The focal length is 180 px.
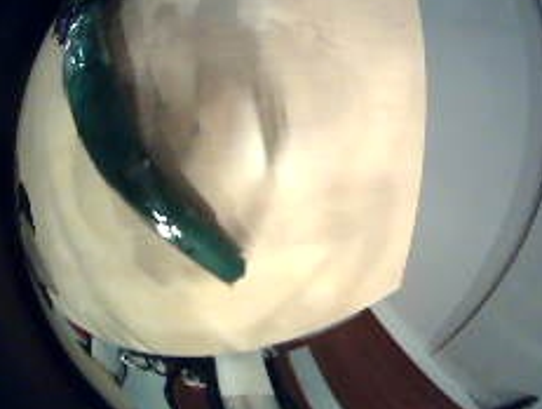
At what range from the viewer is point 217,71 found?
10.3 centimetres

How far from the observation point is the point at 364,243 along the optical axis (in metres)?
0.196

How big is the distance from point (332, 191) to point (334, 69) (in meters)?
0.108

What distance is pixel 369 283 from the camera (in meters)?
0.239

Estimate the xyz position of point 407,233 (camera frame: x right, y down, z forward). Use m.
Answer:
(0.192, 0.052, 0.207)

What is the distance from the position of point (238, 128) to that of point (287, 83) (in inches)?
1.91

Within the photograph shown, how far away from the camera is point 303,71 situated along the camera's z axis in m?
0.108

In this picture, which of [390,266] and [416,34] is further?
[390,266]

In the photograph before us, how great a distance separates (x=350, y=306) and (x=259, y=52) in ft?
1.143

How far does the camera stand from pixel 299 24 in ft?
0.294

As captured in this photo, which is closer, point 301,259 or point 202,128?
point 202,128

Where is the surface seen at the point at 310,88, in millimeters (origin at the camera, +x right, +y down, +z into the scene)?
(25, -88, 114)

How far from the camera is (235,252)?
15.7 cm

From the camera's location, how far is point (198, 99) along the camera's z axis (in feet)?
0.362

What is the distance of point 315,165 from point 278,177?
1.31 inches

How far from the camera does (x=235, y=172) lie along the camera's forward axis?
13.8 centimetres

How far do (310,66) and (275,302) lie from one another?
0.250 meters

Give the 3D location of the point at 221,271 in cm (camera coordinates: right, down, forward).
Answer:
(-4.1, 5.3, 14.3)

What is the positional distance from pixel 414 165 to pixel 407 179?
2.0 centimetres

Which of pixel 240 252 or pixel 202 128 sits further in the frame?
pixel 240 252

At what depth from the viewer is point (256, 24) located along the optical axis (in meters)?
0.089
